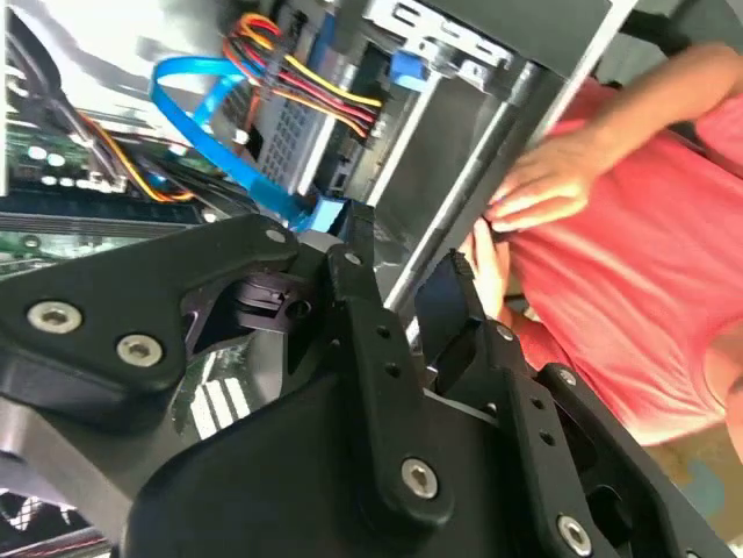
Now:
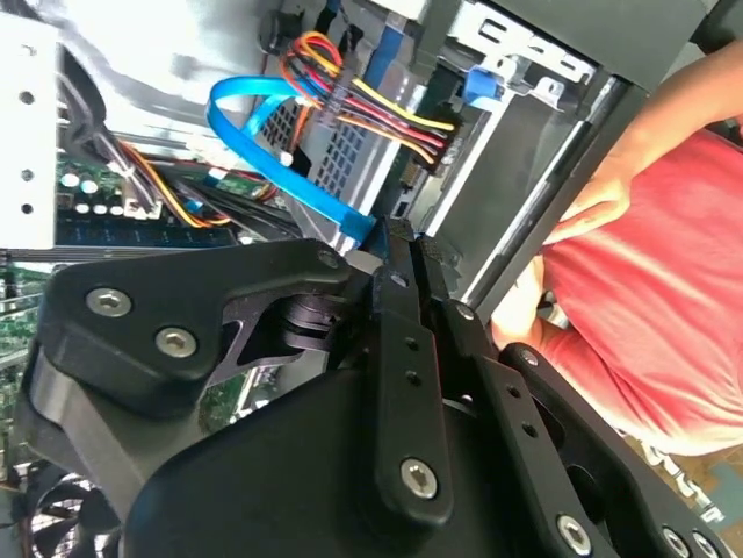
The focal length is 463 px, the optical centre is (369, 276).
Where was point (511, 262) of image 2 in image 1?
[448, 235]
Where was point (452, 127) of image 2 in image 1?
[379, 103]
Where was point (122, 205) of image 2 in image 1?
[88, 178]
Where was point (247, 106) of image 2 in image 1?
[208, 87]
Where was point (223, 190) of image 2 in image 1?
[184, 165]
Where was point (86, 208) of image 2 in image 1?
[53, 180]
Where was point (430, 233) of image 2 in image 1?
[370, 203]
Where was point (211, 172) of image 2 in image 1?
[172, 148]
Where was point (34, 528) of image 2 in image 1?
out of view
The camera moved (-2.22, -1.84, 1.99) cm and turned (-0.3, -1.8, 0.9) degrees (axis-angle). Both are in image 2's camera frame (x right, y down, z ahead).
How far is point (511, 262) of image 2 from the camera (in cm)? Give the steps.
Same point in image 1: (448, 235)
Lens distortion: small
Without the rotation = (448, 235) rotated by (0.3, 1.8, -0.9) degrees = (462, 231)
Shift in x = 462 - 511 = -49 px
Pixels from centre = 462 - 369 = 93 px
Depth = (focal length * move right - pixels from centre * move ahead) / shift = (463 * (-2.22) - 93 * 1.99) / (-49) = (-1027.86 - 185.07) / (-49) = -1212.93 / (-49) = 24.8 cm
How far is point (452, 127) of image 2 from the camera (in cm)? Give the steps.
Same point in image 1: (379, 103)
Lens distortion: small
Without the rotation = (379, 103) rotated by (0.3, 1.8, -0.9) degrees = (391, 100)
Shift in x = 391 - 452 = -61 px
Pixels from centre = 391 - 369 = 22 px
Depth = (focal length * move right - pixels from centre * move ahead) / shift = (463 * (-2.22) - 22 * 1.99) / (-61) = (-1027.86 - 43.78) / (-61) = -1071.64 / (-61) = 17.6 cm
